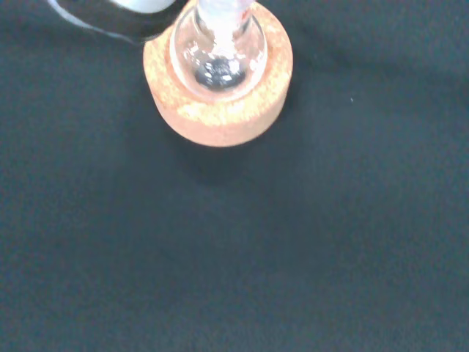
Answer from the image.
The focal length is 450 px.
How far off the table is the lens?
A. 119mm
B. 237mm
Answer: B. 237mm
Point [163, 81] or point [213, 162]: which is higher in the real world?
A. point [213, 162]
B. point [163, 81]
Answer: B. point [163, 81]
